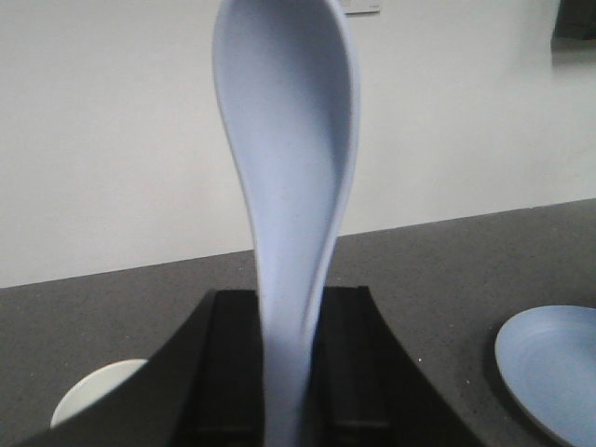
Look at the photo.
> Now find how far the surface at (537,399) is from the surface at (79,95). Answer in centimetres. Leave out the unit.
64.1
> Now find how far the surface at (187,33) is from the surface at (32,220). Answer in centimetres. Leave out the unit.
34.4
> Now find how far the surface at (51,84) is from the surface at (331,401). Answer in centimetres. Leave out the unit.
63.3
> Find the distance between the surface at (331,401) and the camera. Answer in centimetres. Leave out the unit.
8.2
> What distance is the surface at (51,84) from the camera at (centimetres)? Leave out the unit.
59.9
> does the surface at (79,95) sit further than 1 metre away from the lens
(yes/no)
No
